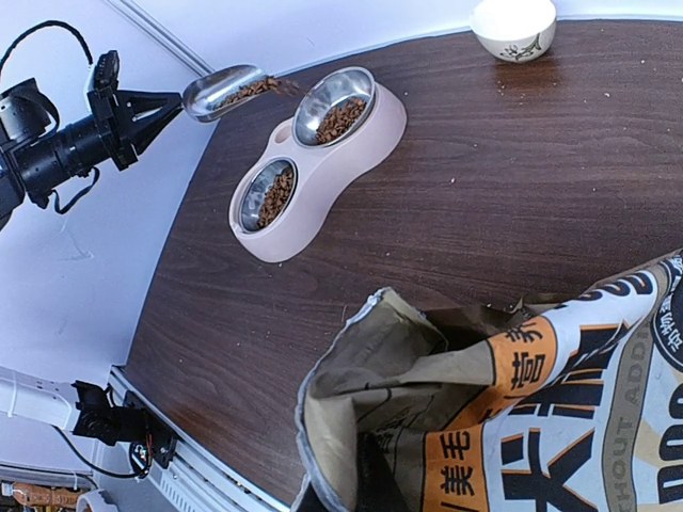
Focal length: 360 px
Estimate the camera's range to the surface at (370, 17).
About 54.4 centimetres
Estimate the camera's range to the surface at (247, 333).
About 47.9 centimetres
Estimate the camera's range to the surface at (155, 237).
About 73.4 centimetres
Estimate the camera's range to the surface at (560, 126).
About 34.4 centimetres
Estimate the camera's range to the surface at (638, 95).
About 29.7 centimetres
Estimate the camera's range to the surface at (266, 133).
About 64.3 centimetres
